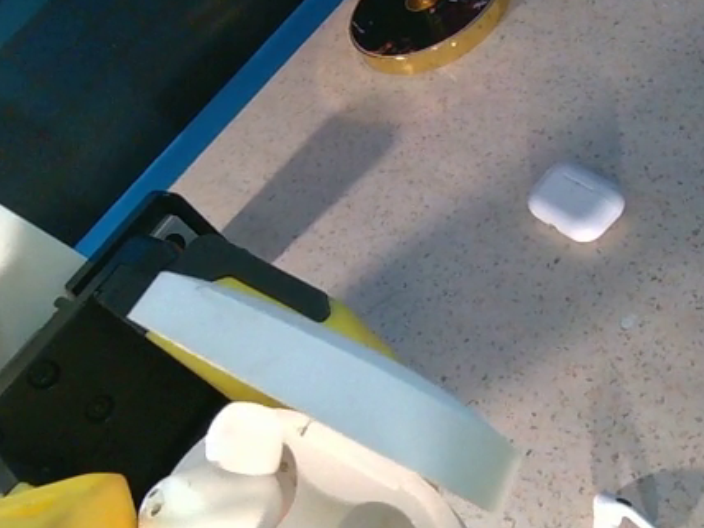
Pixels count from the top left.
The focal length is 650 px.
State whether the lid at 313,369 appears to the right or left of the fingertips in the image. left
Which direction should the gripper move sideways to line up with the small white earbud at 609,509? right
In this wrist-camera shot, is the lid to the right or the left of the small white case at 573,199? left
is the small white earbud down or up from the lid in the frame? down
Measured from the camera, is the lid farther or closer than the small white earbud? closer
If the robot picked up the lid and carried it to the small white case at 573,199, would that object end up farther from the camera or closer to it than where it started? farther
